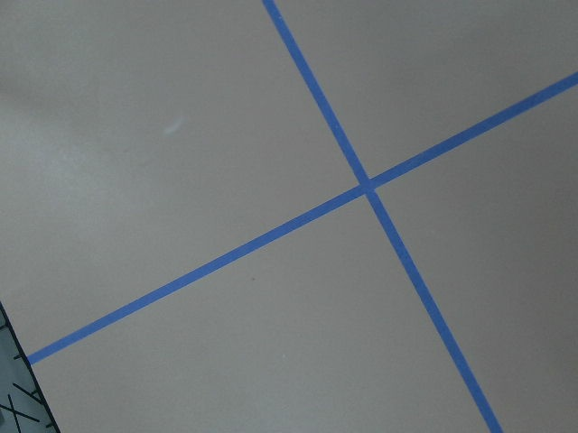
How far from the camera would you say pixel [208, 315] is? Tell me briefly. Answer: Close to 41.4 centimetres.
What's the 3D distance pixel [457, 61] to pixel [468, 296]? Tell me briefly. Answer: About 21.4 centimetres, straight-line.
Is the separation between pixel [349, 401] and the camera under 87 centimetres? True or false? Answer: true
